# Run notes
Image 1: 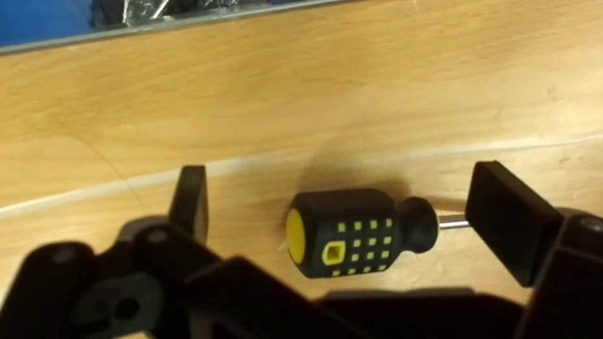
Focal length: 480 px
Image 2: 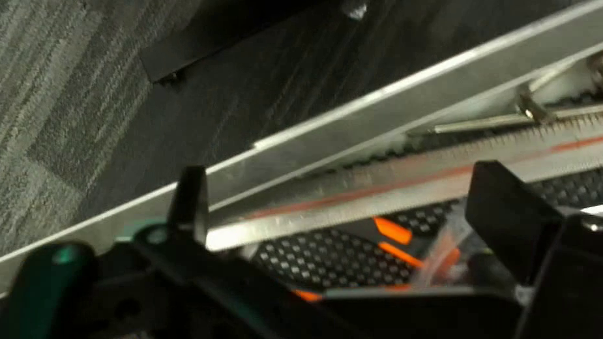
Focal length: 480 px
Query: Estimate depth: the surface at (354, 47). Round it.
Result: 121 cm
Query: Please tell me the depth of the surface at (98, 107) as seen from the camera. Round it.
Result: 126 cm
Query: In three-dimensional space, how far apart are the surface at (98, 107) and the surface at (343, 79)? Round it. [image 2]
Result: 66 cm
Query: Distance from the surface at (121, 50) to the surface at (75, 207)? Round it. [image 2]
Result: 44 cm
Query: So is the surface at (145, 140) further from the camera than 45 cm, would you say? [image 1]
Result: no
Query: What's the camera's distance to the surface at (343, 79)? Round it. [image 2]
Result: 121 cm
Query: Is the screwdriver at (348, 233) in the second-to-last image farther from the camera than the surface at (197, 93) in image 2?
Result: no
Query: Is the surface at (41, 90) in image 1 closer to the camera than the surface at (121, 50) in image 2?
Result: yes
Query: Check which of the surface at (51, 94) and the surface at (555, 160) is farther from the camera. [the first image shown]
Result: the surface at (555, 160)
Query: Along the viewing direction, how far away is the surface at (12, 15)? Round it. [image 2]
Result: 128 cm
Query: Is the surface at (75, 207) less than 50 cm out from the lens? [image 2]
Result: no
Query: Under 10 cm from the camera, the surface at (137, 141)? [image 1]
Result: no
